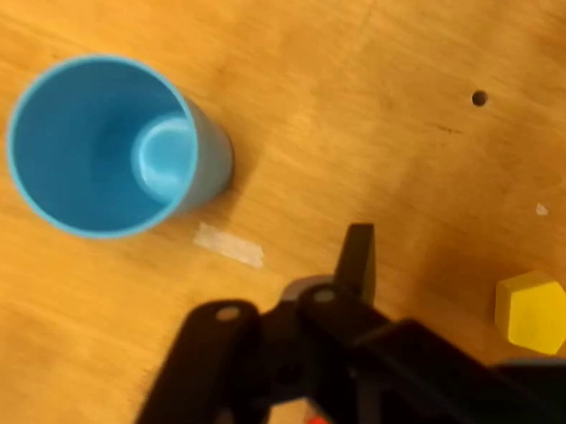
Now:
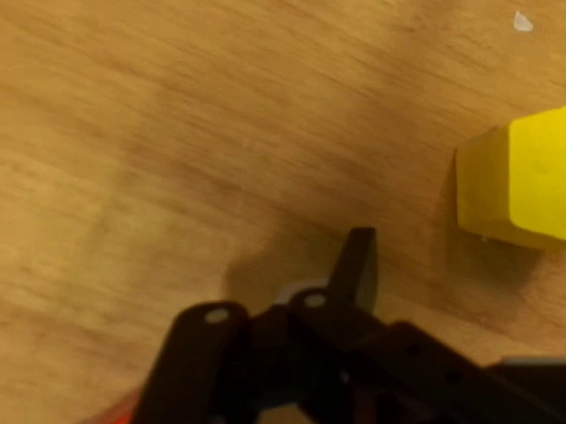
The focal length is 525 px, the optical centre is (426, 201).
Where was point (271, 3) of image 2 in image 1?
[408, 206]
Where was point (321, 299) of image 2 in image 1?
on the gripper
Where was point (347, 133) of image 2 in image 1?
[445, 275]
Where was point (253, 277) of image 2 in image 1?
hidden
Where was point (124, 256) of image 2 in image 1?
hidden
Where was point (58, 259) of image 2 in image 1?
hidden
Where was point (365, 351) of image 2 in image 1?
on the gripper
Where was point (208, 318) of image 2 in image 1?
on the gripper
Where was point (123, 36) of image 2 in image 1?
[337, 227]
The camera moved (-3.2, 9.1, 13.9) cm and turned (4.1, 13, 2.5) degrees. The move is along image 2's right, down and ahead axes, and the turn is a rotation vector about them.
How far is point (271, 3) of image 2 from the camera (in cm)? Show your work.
Same point in image 1: (408, 206)
Lens distortion: small
Corrected for the turn = (408, 206) rotated by (-4.1, -13, -2.5) degrees = (286, 248)
Parallax in y = 248 - 3 = 245 px
Pixels from centre = 248 - 201 = 47 px
Depth = (focal length * move down - pixels from centre * move ahead) / parallax = (525 * 9.1 - 47 * 13.9) / 245 = (4777.5 - 653.3) / 245 = 4124.2 / 245 = 16.8 cm
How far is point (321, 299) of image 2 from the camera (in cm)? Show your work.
Same point in image 1: it moves with the camera, so can't triangulate
Depth by eye ~ 11.2 cm
